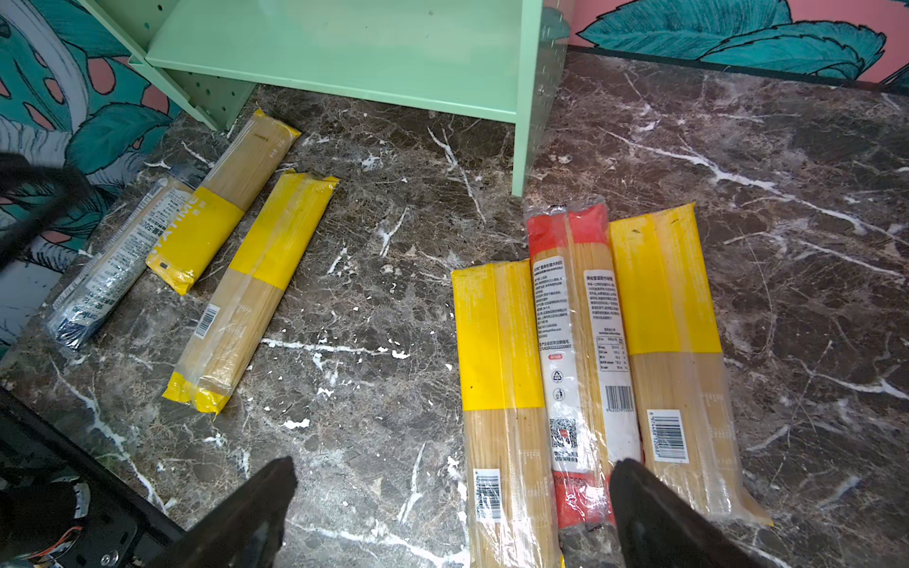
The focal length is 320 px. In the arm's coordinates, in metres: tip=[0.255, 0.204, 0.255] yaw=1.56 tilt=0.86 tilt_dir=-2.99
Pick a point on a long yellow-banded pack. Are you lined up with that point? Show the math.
Long yellow-banded pack: pixel (238, 314)
Where the gripper would land if it went straight down: (490, 442)
Gap right in the image ≈ -0.290 m
Gap up in the image ≈ 0.130 m
Image right, in the arm's axes = (cos(yaw), sin(yaw)) = (cos(1.56), sin(1.56)) = (0.011, 1.000)
Image up, in the arm's axes = (-sin(yaw), cos(yaw)) = (-1.000, 0.011)
Move = gap right × image right + gap up × image up = -0.290 × (0.011, 1.000) + 0.130 × (-1.000, 0.011) = (-0.133, -0.289) m
Target = tip + move = (0.255, 0.204) + (-0.133, -0.289) = (0.122, -0.085) m
Distance to move = √((-0.133)² + (-0.289)²) = 0.318 m
Lined up (within 0.02 m)? 0.318 ≥ 0.02, so no
